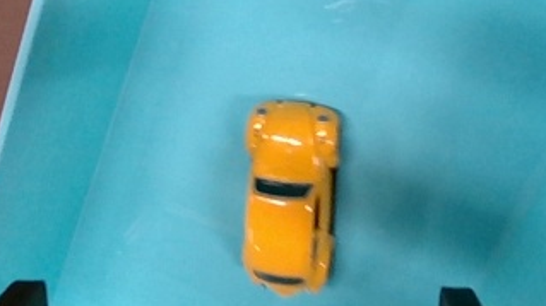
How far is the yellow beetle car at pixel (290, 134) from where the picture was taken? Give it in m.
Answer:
About 0.326 meters
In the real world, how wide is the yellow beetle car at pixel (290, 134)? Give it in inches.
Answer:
About 1.7 inches
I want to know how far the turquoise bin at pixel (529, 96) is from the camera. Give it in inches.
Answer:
About 12.8 inches
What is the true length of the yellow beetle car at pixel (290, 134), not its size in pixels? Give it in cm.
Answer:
About 9.9 centimeters
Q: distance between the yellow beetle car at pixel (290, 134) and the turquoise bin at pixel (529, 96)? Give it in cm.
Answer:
About 12.0 centimeters
